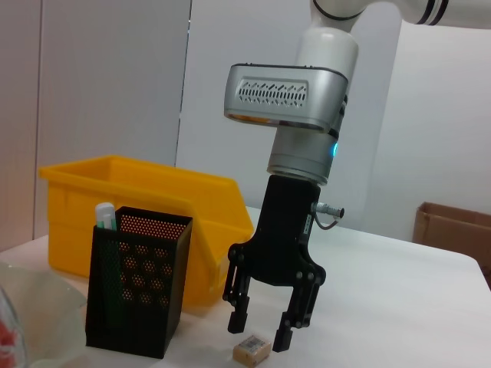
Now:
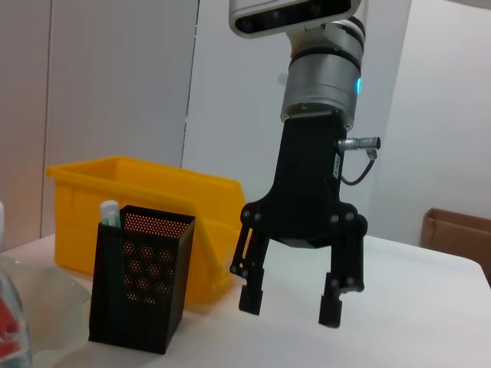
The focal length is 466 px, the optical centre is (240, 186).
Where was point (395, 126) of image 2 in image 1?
[388, 120]
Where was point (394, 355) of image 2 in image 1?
[395, 355]
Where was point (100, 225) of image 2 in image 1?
[96, 228]
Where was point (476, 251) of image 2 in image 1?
[469, 244]
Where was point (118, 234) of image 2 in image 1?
[114, 237]
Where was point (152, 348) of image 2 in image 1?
[150, 353]
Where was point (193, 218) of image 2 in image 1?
[191, 219]
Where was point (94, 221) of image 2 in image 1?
[89, 223]
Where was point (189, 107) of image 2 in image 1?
[183, 104]
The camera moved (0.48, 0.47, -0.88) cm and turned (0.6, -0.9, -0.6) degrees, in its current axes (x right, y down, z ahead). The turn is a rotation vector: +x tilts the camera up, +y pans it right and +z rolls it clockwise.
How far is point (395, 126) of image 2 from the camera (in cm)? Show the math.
Match in image 1: (388, 120)
Lens distortion: small
Without the rotation = (388, 120) rotated by (-0.6, 0.9, 0.6) degrees = (397, 126)
Disparity in x = 397 − 395 = 2 px, too small to triangulate
Depth by eye ≈ 276.5 cm
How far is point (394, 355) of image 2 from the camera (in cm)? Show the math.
Match in image 1: (395, 355)
Lens distortion: small
Without the rotation = (395, 355) rotated by (-0.6, 0.9, 0.6) degrees = (402, 363)
Disparity in x = 402 − 394 = 8 px, too small to triangulate
Depth by eye ≈ 47.1 cm
